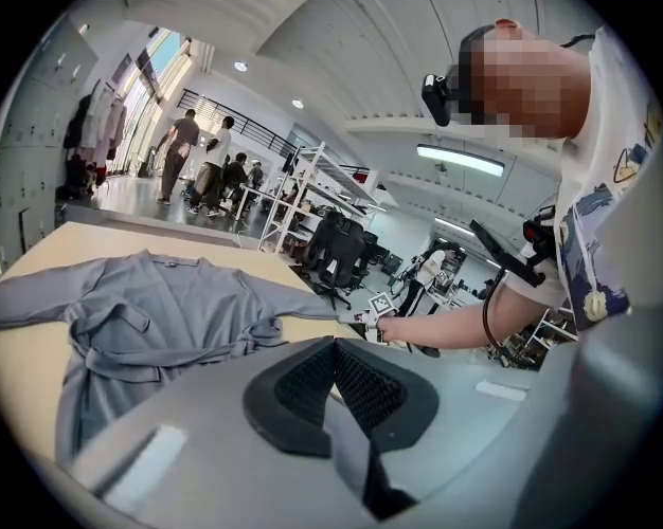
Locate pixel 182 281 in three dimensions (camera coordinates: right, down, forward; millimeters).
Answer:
(-399, 49, 336)

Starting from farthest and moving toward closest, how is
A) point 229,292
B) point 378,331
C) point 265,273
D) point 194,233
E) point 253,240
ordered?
point 253,240
point 194,233
point 265,273
point 378,331
point 229,292

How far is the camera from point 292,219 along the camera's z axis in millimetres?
2323

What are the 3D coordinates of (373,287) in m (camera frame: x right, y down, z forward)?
(1.040, 0.570, 3.889)

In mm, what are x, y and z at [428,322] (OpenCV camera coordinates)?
(274, 165, 400)

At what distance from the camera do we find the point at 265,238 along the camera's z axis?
2.508 metres

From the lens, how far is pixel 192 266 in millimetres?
416

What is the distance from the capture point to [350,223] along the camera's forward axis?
1754 millimetres

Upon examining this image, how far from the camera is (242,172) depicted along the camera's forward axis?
2.686m

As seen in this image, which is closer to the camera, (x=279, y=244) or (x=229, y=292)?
(x=229, y=292)

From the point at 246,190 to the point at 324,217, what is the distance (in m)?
2.143

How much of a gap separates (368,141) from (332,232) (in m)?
2.307

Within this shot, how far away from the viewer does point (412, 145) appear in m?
2.189

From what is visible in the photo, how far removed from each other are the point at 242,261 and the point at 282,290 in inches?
9.19

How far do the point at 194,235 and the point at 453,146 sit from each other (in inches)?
154.36

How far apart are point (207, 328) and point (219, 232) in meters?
2.417

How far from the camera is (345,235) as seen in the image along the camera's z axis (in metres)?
1.782

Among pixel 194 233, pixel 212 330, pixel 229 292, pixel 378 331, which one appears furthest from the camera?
pixel 194 233

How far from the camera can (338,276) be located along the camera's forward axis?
6.286 feet

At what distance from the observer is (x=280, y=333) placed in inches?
13.79

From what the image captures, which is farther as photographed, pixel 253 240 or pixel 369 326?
pixel 253 240

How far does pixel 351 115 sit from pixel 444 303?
3318mm
